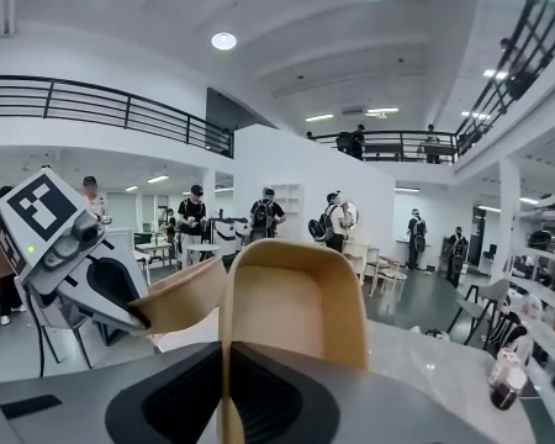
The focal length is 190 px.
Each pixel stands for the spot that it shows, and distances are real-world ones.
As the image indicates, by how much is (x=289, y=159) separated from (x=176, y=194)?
4328mm

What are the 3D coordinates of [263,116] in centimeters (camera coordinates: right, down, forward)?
(-31.3, -326.8, 554.9)

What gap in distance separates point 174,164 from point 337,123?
5.393 m

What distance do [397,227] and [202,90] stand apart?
6.186 meters

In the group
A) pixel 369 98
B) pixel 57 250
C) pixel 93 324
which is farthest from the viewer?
pixel 369 98

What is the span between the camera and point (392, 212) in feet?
11.380

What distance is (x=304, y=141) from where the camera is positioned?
3990 mm

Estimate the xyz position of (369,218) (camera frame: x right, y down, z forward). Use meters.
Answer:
(1.767, -0.088, 3.604)

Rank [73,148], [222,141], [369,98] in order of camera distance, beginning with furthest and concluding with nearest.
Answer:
[369,98] → [222,141] → [73,148]

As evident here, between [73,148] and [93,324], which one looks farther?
[73,148]

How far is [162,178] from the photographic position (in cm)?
443.1

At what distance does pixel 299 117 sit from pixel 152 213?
20.454ft

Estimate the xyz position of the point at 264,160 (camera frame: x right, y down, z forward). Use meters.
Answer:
(-0.268, -1.433, 4.370)

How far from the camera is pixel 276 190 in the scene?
4250 mm

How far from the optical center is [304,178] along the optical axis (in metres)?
4.017

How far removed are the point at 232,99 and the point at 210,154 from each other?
1.874 meters

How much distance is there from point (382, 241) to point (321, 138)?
3433 millimetres

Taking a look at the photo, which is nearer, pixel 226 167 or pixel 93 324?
pixel 93 324

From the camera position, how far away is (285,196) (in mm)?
4166

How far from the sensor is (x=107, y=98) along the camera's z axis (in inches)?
87.64

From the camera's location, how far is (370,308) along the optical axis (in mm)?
2410

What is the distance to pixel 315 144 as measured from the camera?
3.909m

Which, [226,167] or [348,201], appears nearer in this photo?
[348,201]
